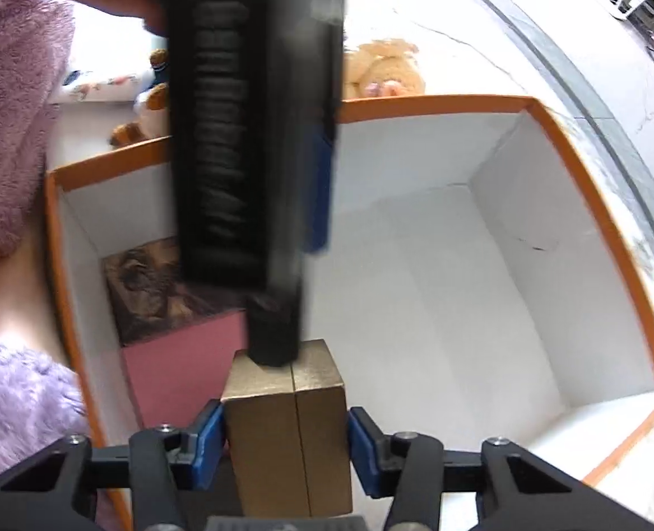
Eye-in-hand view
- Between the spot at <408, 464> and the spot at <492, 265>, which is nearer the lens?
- The spot at <408, 464>.
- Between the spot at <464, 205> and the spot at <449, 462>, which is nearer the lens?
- The spot at <449, 462>.
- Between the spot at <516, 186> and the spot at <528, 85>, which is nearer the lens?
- The spot at <516, 186>.
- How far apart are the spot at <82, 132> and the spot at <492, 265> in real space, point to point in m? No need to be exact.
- Approx. 0.34 metres.
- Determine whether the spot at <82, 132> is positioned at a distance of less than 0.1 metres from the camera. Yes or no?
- No.
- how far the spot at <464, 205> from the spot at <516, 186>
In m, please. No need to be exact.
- Approx. 0.05 metres.
